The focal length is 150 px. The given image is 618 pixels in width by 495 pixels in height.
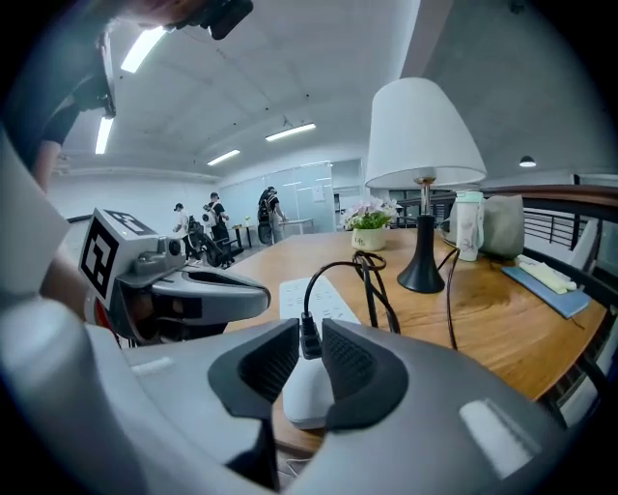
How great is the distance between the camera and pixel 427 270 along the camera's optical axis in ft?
0.743

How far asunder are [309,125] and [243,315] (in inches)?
146.47

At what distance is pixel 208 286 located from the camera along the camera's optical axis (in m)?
0.109

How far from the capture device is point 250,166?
14.210 ft

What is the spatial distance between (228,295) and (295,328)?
0.200ft

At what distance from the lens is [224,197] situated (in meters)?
4.743

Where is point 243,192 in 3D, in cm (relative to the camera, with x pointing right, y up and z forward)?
(-221.3, 185.7, 457.0)

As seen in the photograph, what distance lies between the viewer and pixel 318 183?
403.4 cm

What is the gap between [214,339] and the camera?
61mm

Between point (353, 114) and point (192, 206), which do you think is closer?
point (353, 114)

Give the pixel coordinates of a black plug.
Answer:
(308, 338)

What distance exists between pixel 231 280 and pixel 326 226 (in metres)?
4.178

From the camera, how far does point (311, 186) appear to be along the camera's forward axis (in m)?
4.082

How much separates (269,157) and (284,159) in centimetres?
51.1

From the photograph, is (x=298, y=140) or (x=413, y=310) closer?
(x=413, y=310)

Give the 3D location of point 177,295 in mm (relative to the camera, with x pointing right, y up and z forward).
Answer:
(-102, -37, 87)

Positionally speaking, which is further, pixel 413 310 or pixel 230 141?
pixel 230 141

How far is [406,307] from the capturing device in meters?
0.193
